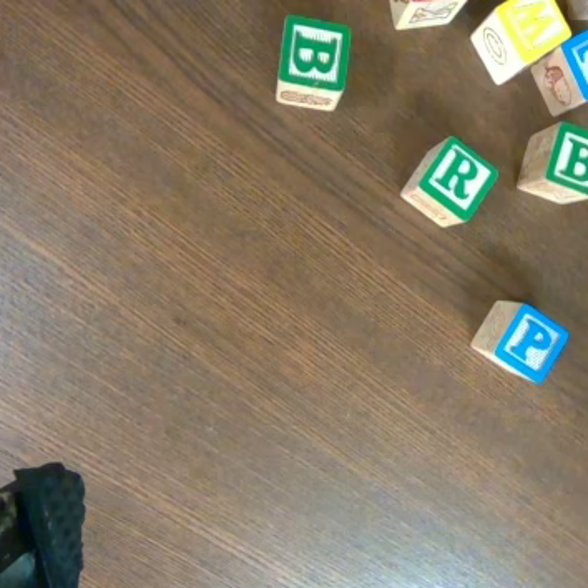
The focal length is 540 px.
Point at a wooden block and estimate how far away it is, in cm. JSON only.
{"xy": [452, 181], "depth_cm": 25.4}
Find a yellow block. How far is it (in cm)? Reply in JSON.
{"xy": [543, 34], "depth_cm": 25.8}
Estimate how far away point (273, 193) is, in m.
0.272
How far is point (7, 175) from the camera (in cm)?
25.2
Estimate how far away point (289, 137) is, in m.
0.272
